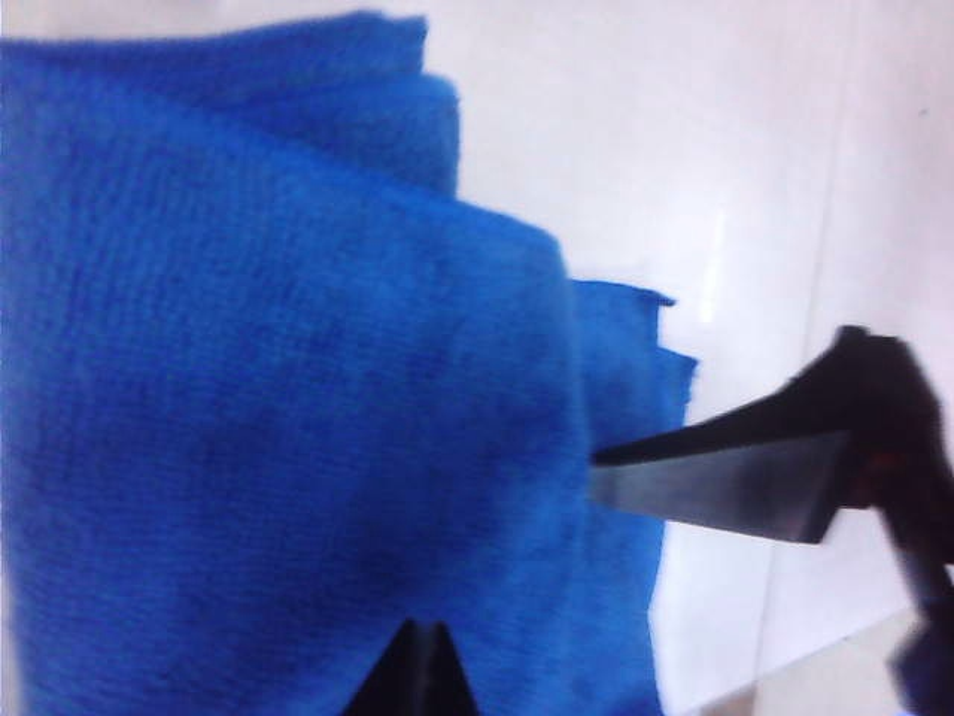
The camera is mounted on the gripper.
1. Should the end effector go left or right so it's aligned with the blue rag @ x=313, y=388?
left
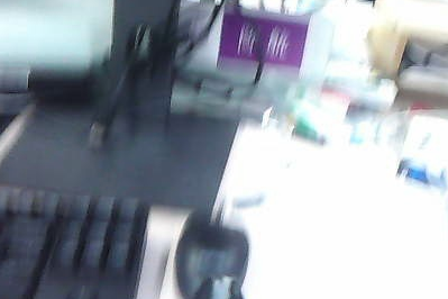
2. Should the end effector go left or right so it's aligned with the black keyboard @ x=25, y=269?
left
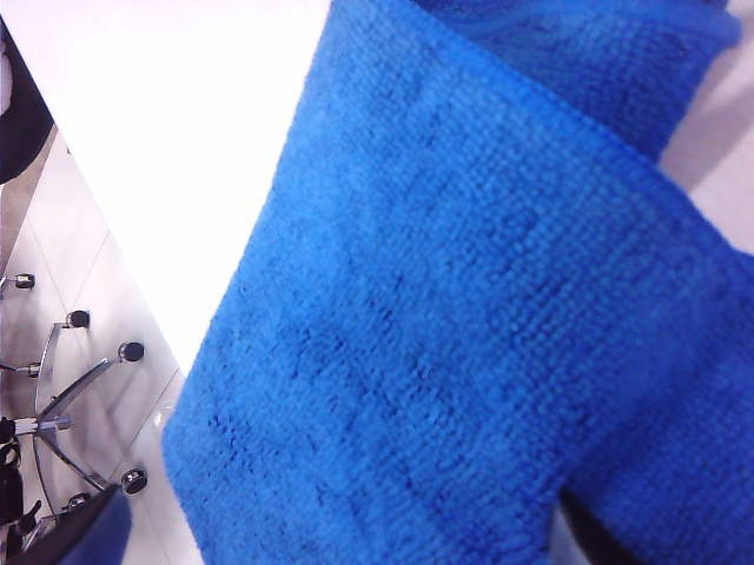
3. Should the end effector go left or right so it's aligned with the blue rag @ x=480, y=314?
right
